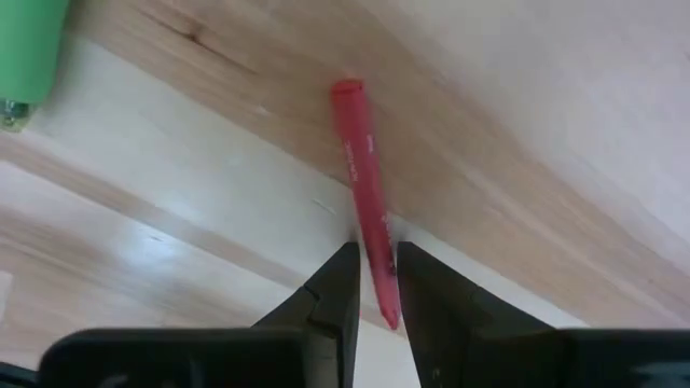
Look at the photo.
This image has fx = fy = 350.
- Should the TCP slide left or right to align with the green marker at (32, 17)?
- Left.
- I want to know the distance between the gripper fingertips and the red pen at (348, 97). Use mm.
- Roughly 51 mm.
